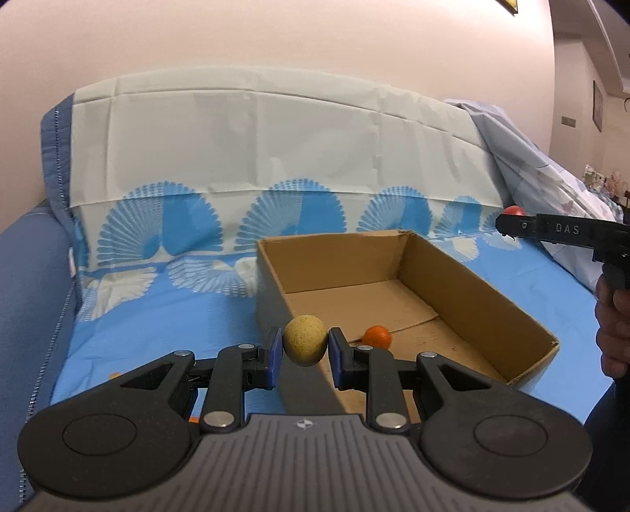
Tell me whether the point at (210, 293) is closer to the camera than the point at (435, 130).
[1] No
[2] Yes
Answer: 2
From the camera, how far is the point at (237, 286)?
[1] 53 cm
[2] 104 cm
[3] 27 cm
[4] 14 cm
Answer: 1
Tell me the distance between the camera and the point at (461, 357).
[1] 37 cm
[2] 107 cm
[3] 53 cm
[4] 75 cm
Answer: 1
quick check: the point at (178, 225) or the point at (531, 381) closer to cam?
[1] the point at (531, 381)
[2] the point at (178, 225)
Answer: 1
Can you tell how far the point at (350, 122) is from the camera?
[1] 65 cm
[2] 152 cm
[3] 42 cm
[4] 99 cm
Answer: 1
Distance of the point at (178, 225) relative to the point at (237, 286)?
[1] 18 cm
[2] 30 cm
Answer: 1
